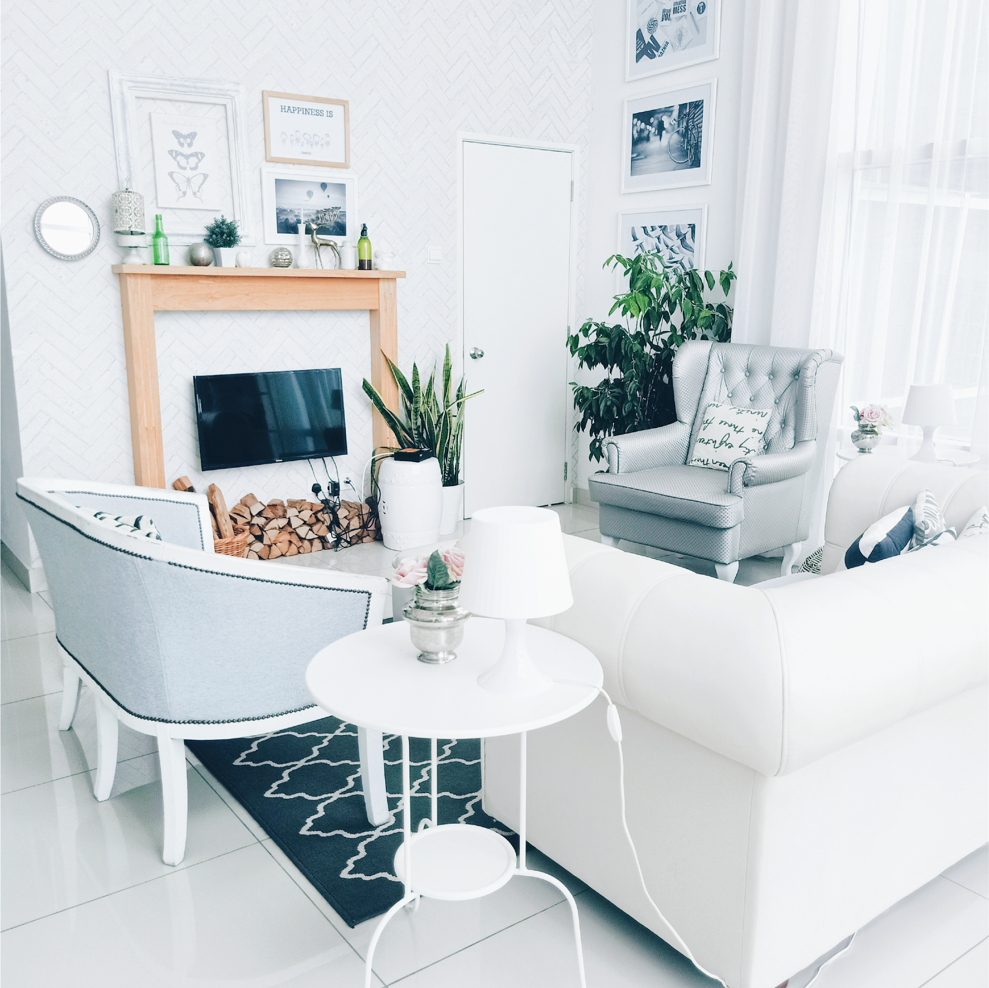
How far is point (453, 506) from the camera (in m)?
4.97
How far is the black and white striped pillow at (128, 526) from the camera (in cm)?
233.8
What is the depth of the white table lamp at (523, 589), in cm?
143.8
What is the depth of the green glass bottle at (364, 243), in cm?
459.0
